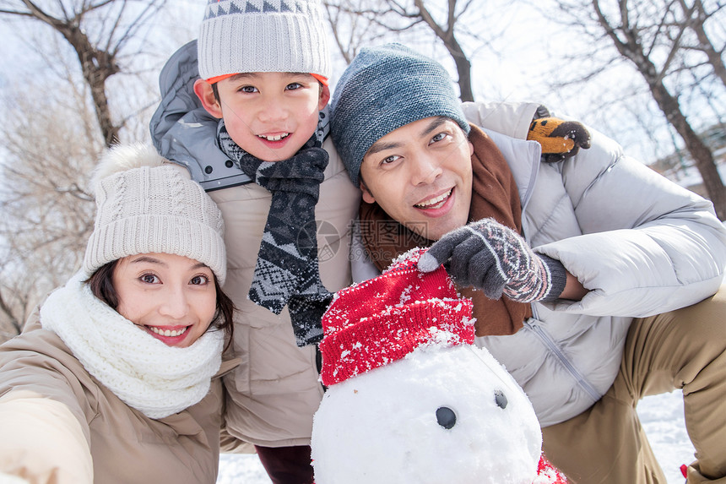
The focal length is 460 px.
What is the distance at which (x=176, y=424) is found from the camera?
1721mm

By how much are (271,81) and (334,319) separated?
101cm

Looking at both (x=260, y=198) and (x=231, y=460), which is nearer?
(x=260, y=198)

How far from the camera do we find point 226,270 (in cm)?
198

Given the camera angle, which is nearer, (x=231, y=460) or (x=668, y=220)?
(x=668, y=220)

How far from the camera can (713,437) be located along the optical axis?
1.53 m

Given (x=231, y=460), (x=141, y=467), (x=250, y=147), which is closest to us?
(x=141, y=467)

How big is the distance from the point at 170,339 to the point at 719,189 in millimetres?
7782

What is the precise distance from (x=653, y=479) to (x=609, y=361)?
45 centimetres

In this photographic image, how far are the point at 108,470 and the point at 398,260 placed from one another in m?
1.12

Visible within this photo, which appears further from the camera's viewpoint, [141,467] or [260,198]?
[260,198]

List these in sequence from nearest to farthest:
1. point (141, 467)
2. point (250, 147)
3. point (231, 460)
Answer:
point (141, 467) → point (250, 147) → point (231, 460)

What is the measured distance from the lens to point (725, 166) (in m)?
13.1

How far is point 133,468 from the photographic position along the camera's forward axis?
1504 millimetres

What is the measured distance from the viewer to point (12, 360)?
1395 mm

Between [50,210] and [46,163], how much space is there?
38.3 inches

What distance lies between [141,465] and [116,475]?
0.08 meters

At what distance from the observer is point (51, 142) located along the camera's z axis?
653 centimetres

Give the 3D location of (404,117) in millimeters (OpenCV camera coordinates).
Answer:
(158, -470, 1761)

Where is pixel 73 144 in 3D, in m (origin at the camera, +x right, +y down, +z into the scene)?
(-4.08, -1.37, 6.54)

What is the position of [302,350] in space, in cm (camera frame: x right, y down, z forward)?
(-26, 47, 202)

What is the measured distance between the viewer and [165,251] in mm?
1645

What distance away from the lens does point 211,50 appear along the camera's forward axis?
1.78 m
